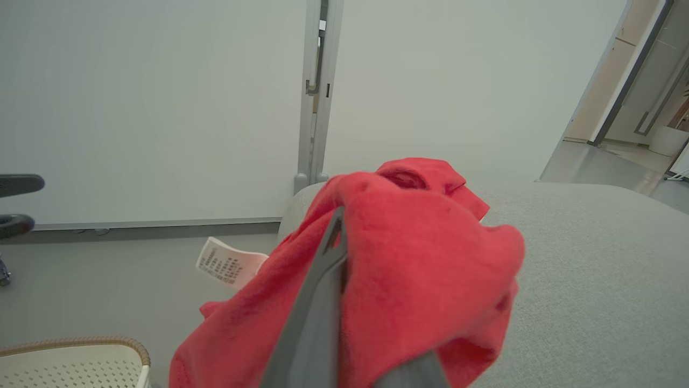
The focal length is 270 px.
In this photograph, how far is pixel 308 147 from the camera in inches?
30.73

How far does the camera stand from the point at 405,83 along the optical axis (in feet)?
2.489

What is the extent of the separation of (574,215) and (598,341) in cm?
32.9

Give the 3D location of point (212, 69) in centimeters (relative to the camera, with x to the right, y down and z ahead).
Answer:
(-31.4, -29.6, 62.2)

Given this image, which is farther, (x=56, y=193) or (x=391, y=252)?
(x=56, y=193)

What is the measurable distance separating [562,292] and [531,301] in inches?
2.18

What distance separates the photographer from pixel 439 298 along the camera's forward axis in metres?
0.065

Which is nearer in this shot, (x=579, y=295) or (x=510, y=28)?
(x=579, y=295)

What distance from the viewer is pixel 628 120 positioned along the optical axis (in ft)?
10.713

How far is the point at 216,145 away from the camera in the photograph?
27.88 inches

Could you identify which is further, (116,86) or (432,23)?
(432,23)

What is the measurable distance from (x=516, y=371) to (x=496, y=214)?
288mm

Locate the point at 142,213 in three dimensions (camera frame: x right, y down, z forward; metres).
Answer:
(-0.573, 0.055, 0.739)

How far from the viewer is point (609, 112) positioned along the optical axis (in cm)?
304.5

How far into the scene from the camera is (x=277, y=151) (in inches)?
29.93

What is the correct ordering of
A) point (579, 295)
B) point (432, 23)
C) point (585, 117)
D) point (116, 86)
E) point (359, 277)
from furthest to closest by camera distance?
point (585, 117), point (432, 23), point (116, 86), point (579, 295), point (359, 277)

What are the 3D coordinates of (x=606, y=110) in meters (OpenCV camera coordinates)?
(3.179, -1.014, 3.052)

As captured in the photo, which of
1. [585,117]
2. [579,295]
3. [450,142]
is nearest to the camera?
[579,295]

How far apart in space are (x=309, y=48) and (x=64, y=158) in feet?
2.178

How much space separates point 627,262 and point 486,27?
0.676 meters

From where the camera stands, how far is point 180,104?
0.638 meters

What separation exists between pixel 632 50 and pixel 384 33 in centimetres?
384.6

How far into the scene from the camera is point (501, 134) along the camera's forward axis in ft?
3.086
